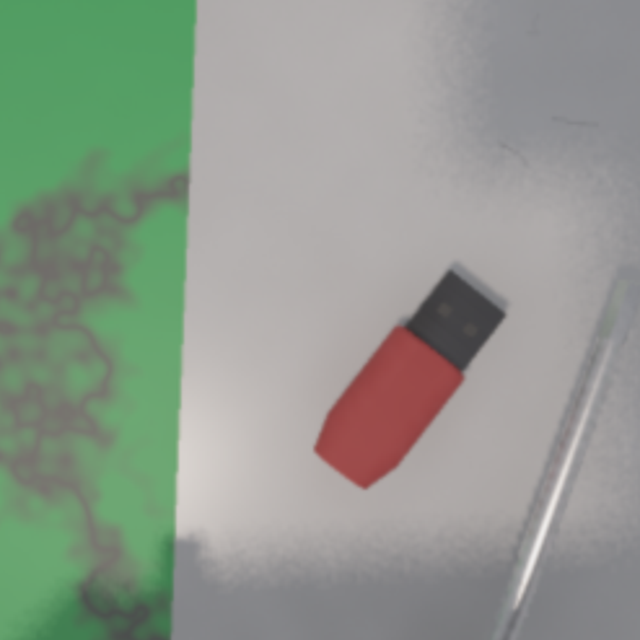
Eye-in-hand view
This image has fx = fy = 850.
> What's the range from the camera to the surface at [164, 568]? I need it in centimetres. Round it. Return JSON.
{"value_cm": 14}
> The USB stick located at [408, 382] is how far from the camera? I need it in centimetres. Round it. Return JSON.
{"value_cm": 13}
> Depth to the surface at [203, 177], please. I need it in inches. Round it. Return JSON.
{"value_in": 6}
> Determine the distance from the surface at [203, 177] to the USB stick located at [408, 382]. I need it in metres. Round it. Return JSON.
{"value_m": 0.05}
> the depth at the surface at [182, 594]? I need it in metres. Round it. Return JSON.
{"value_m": 0.14}
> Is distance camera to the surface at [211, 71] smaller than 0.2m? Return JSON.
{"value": true}
